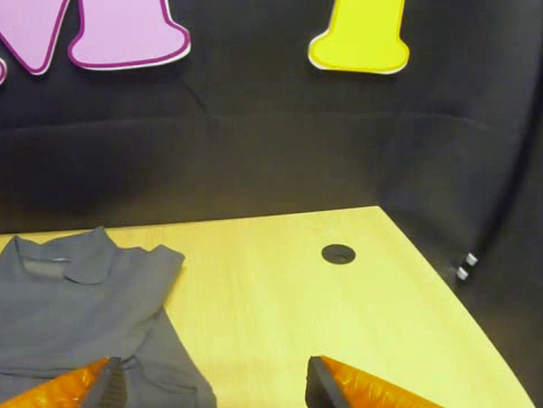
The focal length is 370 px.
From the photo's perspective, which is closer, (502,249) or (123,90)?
(123,90)

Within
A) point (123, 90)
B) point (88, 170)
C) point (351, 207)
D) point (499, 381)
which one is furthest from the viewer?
point (351, 207)

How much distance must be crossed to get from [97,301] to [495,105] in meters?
0.825

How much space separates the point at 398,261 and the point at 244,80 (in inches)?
15.63

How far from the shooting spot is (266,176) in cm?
61.3

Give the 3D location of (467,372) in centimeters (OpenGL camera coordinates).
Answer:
(24.8, -22.4, -35.6)

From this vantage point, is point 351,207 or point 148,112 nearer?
point 148,112

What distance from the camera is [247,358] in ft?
1.281

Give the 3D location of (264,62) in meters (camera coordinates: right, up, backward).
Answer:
(-0.004, 0.228, -0.486)

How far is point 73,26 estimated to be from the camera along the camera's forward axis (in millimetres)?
374

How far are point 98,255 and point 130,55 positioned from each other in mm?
353

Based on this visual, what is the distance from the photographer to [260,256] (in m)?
0.573

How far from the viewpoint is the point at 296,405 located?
13.06 inches

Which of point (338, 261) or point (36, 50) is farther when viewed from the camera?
point (338, 261)

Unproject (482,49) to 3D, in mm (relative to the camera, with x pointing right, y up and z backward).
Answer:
(410, 323, -550)

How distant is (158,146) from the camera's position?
20.76 inches

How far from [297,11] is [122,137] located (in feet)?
1.080

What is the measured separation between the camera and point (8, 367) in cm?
31.0

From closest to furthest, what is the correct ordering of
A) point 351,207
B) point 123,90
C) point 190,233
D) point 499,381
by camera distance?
point 499,381, point 123,90, point 190,233, point 351,207

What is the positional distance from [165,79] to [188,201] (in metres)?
0.240

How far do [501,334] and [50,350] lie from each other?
914mm

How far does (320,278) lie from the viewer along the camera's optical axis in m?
0.530

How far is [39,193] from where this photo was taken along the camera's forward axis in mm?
524
